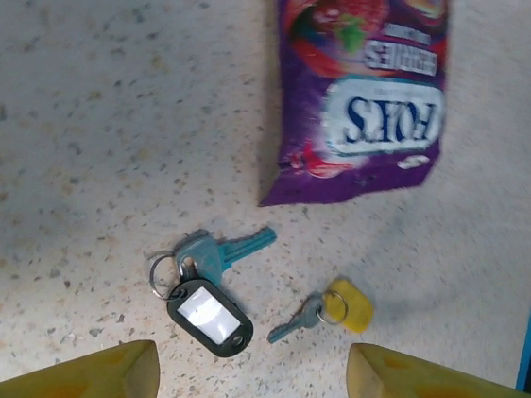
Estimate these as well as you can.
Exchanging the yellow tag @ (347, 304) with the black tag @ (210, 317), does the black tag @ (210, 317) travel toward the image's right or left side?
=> right
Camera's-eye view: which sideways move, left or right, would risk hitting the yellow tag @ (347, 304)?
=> right
